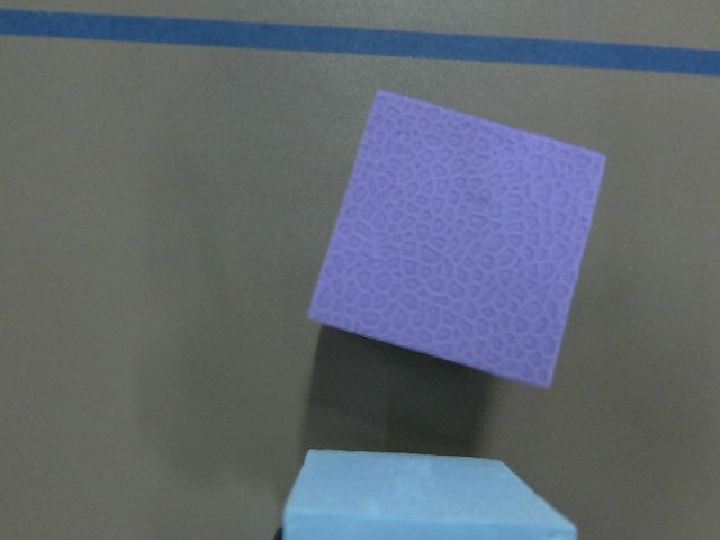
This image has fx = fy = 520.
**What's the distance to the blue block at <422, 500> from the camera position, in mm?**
114 millimeters

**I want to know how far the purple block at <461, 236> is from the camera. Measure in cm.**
12.7 centimeters

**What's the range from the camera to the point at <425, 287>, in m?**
0.125 meters

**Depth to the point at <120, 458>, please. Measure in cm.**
18.0 centimeters

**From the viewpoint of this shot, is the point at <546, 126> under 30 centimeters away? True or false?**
true

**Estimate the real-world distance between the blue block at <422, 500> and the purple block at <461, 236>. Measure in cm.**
6.1 centimeters

